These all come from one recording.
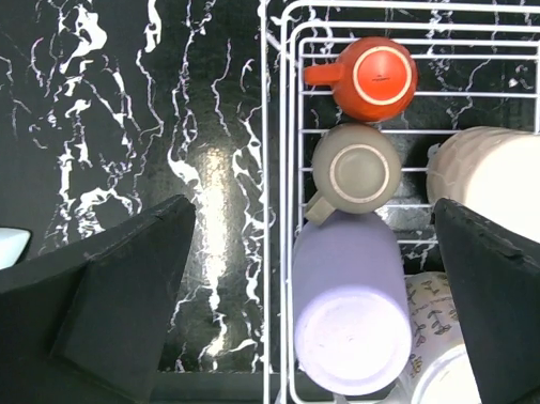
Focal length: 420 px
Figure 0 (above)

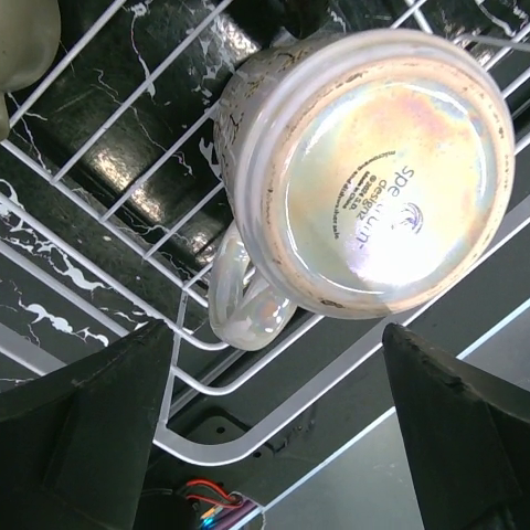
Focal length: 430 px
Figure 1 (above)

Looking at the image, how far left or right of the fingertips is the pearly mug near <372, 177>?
right: 2.6 cm
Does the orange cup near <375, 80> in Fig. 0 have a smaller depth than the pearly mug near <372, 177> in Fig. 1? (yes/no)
no
